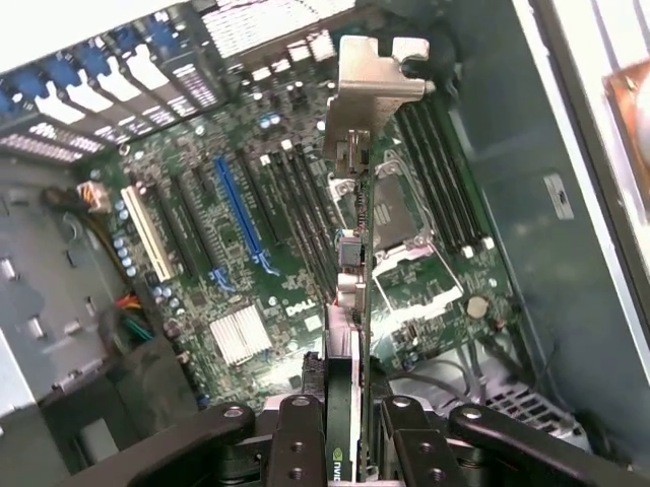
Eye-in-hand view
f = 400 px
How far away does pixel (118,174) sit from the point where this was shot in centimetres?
35.2 cm
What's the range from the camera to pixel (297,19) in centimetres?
29.9 cm
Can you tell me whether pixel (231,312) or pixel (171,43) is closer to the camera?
pixel (171,43)
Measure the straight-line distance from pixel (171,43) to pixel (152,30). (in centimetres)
1.1 cm
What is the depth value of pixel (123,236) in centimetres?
35.5 cm
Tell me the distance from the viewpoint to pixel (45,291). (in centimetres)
25.9 cm
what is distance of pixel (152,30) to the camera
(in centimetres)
22.8 cm
